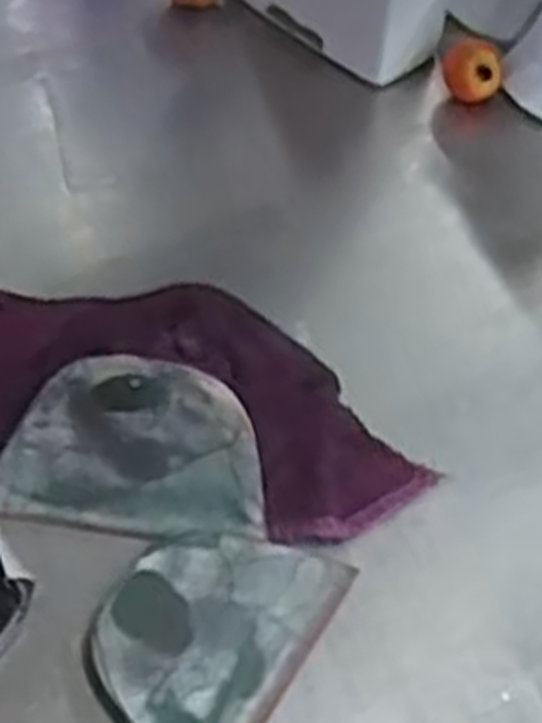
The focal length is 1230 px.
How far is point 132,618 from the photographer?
1.222ft

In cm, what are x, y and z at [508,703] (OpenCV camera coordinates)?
(7.1, 10.1, 37.6)

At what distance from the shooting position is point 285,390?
1.369ft

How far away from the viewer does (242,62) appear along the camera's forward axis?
1.853 feet

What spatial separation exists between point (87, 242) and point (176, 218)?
1.53 inches

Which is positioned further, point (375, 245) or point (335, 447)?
point (375, 245)

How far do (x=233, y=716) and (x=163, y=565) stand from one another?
49 millimetres

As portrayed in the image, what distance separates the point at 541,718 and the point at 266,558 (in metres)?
0.09

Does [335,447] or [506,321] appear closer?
[335,447]

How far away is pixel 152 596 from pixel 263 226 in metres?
0.17

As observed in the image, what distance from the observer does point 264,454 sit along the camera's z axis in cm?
40.7

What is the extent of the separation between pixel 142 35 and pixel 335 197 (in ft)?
0.46

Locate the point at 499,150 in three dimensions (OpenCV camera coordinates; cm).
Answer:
(10.1, -9.2, 53.1)

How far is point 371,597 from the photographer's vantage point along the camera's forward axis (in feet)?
1.29

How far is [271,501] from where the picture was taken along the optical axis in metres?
0.40

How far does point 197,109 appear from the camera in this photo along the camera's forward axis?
1.792ft

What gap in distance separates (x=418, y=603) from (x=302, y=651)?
41mm

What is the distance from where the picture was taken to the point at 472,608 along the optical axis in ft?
1.30

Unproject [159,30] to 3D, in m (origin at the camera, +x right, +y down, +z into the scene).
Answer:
(-0.053, -0.158, 0.578)

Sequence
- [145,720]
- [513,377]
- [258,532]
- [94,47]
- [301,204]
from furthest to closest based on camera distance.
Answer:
[94,47], [301,204], [513,377], [258,532], [145,720]

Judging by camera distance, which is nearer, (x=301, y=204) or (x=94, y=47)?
(x=301, y=204)

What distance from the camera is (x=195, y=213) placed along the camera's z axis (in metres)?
0.50

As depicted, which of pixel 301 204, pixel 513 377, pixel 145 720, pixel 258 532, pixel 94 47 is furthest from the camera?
pixel 94 47
